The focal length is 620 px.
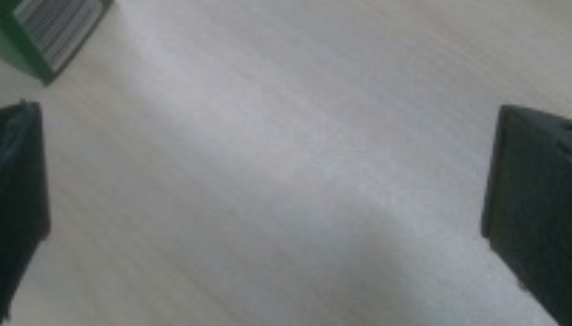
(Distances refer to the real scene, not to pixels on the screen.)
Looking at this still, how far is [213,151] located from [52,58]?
0.04 metres

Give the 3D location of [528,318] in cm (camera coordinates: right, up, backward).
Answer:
(4.8, -3.1, -13.6)

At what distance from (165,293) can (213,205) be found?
2.1 cm

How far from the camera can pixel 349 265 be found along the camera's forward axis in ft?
0.44

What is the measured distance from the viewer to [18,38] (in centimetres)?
11.3

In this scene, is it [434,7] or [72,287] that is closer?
[72,287]

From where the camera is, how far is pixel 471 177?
140mm

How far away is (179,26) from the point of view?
142mm

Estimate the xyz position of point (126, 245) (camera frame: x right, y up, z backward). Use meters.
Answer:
(-0.034, -0.017, -0.131)

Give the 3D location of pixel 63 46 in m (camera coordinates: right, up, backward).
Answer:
(-0.049, 0.026, -0.130)

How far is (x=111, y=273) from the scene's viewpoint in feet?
0.42

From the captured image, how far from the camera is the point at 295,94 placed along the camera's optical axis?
0.14 meters

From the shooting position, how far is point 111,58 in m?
0.14

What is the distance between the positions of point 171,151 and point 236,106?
0.059ft

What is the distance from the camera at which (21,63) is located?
128 mm

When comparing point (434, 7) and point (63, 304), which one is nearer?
point (63, 304)

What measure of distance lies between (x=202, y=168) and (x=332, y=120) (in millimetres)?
31

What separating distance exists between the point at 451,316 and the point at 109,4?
101 millimetres

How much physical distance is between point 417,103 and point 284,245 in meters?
0.04

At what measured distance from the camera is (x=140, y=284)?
12.9 centimetres
